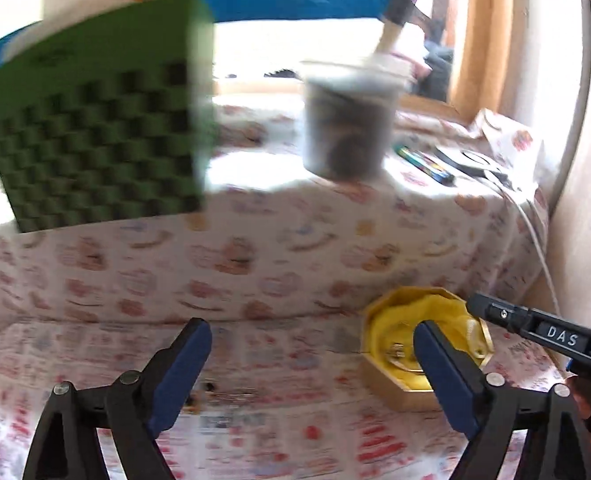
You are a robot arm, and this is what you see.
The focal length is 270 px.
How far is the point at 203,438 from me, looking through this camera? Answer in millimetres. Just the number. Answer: 162
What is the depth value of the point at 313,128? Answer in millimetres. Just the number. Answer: 195
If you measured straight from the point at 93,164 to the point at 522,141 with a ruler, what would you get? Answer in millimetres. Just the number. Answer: 437
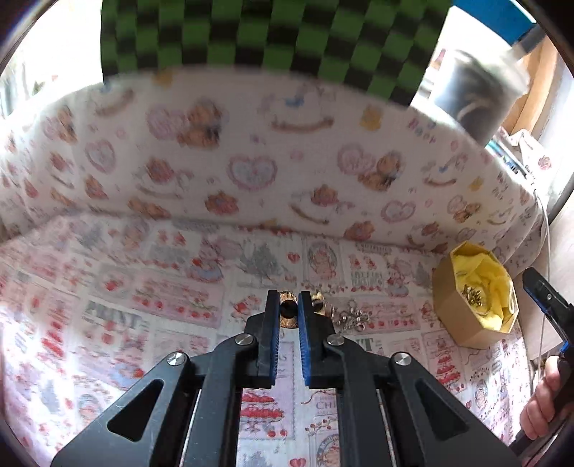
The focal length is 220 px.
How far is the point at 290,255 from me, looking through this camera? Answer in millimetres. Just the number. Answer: 188
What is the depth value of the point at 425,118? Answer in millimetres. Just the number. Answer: 111
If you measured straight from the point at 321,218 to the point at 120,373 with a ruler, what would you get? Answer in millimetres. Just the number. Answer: 203
